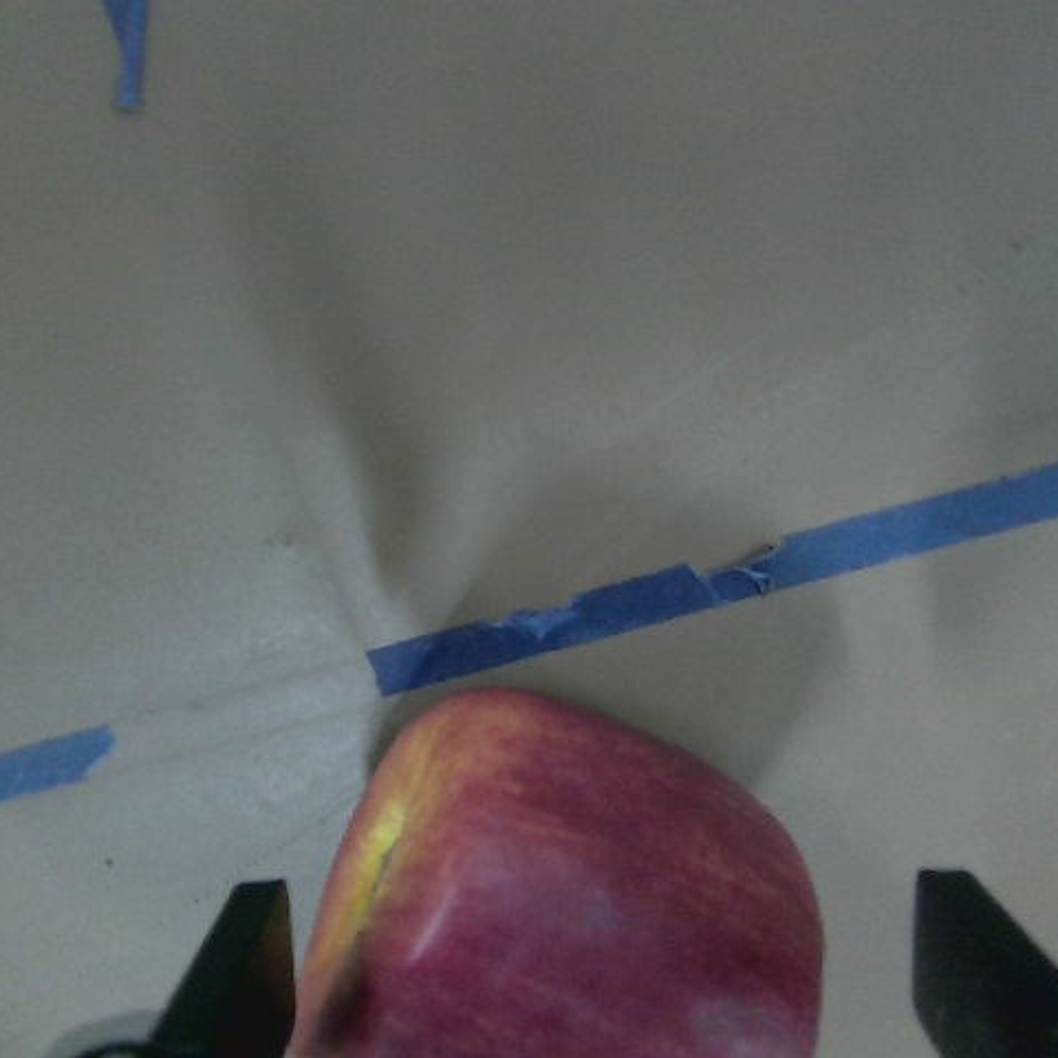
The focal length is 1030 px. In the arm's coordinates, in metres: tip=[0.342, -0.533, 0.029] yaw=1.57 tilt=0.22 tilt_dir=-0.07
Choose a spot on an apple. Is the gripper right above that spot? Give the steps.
Apple: pixel (556, 887)
Where the gripper would land: (595, 898)
Offset right in the image ≈ -0.006 m
Offset up in the image ≈ 0.016 m
Image right, in the arm's axes = (cos(yaw), sin(yaw)) = (cos(1.57), sin(1.57)) = (0.001, 1.000)
Image up, in the arm's axes = (-sin(yaw), cos(yaw)) = (-1.000, 0.001)
Move = offset right × image right + offset up × image up = -0.006 × (0.001, 1.000) + 0.016 × (-1.000, 0.001) = (-0.016, -0.006) m
Target = tip + move = (0.342, -0.533) + (-0.016, -0.006) = (0.326, -0.539) m
Length of the move = √((-0.016)² + (-0.006)²) = 0.017 m
Lined up (within 0.02 m)? 0.017 < 0.02, so yes
